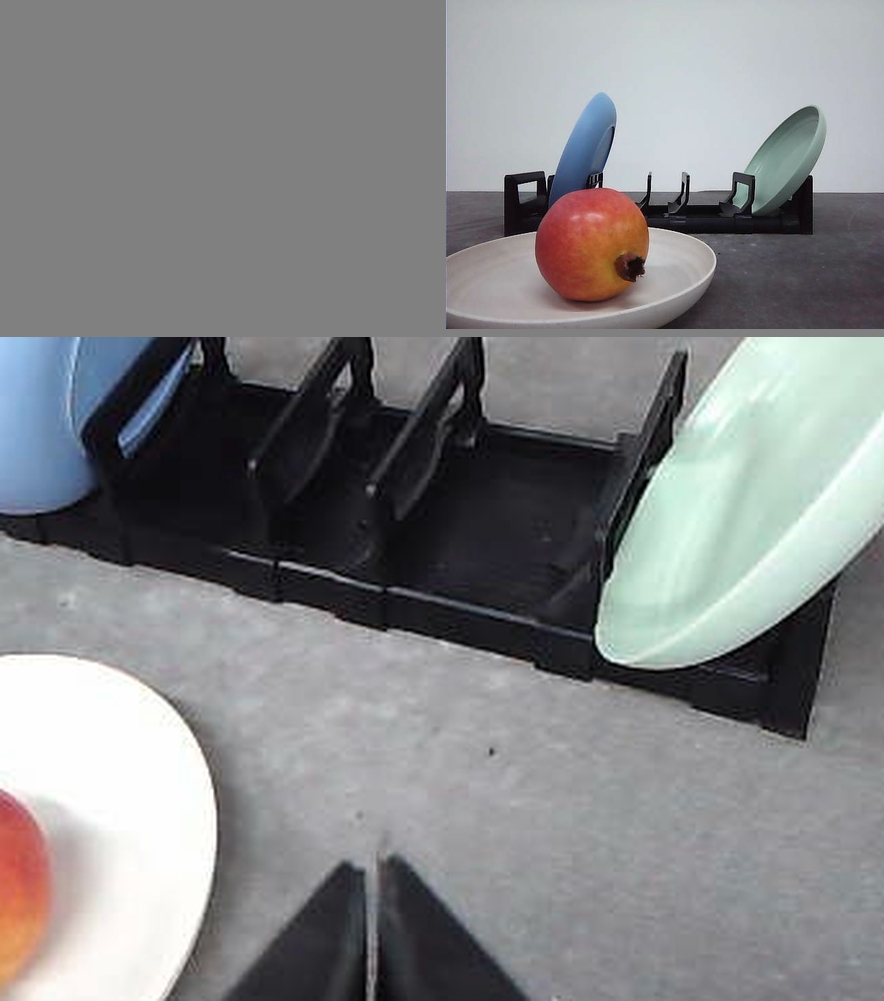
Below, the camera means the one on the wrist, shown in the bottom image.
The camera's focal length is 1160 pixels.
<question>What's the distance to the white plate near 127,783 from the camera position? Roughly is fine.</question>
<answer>about 447 millimetres</answer>
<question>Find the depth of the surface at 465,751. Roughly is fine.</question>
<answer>about 448 millimetres</answer>
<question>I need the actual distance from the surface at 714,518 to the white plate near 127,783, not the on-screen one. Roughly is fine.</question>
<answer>about 252 millimetres</answer>
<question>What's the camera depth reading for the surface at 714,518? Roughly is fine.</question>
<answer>about 465 millimetres</answer>
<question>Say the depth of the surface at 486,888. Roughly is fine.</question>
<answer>about 412 millimetres</answer>
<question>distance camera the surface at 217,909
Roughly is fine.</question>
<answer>about 420 millimetres</answer>
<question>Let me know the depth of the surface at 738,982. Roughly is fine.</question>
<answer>about 383 millimetres</answer>
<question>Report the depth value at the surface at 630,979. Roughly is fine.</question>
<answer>about 388 millimetres</answer>
